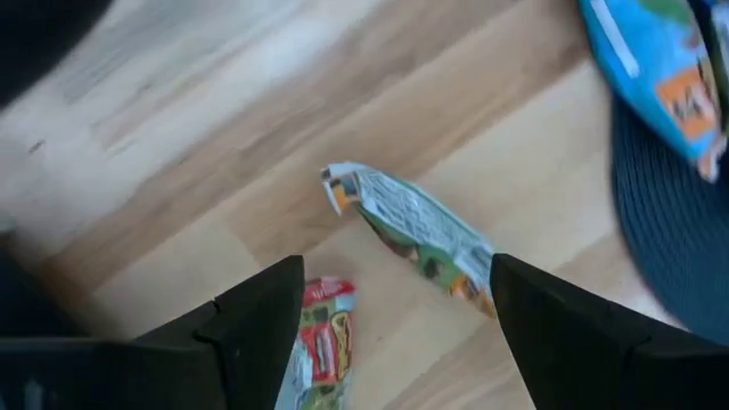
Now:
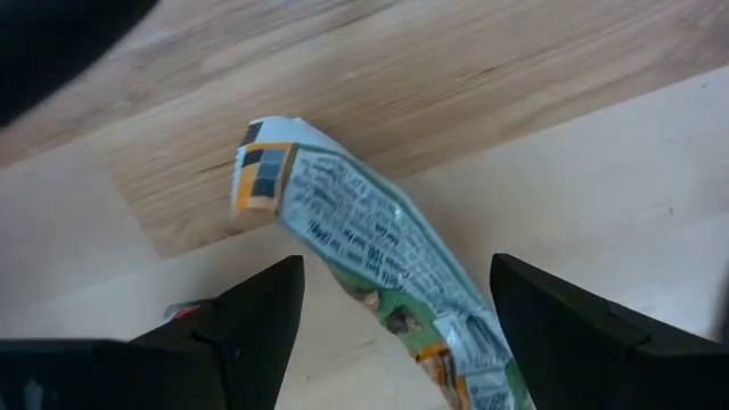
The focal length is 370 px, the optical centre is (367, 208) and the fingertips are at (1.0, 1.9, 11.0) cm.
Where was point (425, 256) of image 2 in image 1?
[437, 218]
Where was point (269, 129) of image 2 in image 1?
[334, 169]
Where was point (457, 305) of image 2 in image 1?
[463, 244]
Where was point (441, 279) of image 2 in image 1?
[449, 231]
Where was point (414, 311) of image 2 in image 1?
[439, 258]
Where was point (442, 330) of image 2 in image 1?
[460, 265]
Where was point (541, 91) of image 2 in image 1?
[472, 114]
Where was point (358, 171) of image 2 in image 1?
[389, 177]
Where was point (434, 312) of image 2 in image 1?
[451, 255]
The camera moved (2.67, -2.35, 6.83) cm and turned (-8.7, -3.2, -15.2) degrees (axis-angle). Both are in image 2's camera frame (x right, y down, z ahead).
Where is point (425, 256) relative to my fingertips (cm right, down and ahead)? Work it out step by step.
Match in image 1: (437, 218)
Lens distortion: small
With the camera's turn undone = (437, 218) rotated by (8.7, 3.2, 15.2) degrees = (461, 183)
Disparity in y = 183 - 256 = -73 px
Pixels from centre = 183 - 208 = -25 px
Depth = (focal length * move down - pixels from centre * move ahead) / disparity = (370 * (-2.35) - (-25) * 6.83) / (-73) = (-869.5 - (-170.75)) / (-73) = -698.75 / (-73) = 9.6 cm
Right of the camera = (x - centre x) * depth / focal length = (425 - 367) * 9.6 / 370 = 1.5 cm
Down from the camera = (y - centre y) * depth / focal length = (256 - 208) * 9.6 / 370 = 1.2 cm
Offset = (right, down, depth) - fingertips = (1.5, 1.2, 9.6) - (1.0, 1.9, 11.0) = (0.5, -0.7, -1.4) cm
Between the fingers? maybe
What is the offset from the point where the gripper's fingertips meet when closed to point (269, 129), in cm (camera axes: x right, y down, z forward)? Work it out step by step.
Match in image 1: (334, 169)
Lens distortion: small
With the camera's turn undone = (334, 169) rotated by (8.7, 3.2, 15.2) degrees = (373, 107)
Disparity in x = 373 - 269 = 104 px
Pixels from centre = 373 - 367 = 6 px
Depth = (focal length * move right - pixels from centre * move ahead) / disparity = (370 * 2.67 - 6 * 6.83) / 104 = (987.9 - 40.98) / 104 = 946.92 / 104 = 9.1 cm
Right of the camera = (x - centre x) * depth / focal length = (269 - 367) * 9.1 / 370 = -2.4 cm
Down from the camera = (y - centre y) * depth / focal length = (129 - 208) * 9.1 / 370 = -1.9 cm
Offset = (right, down, depth) - fingertips = (-2.4, -1.9, 9.1) - (1.0, 1.9, 11.0) = (-3.4, -3.8, -1.9) cm
Between the fingers? no
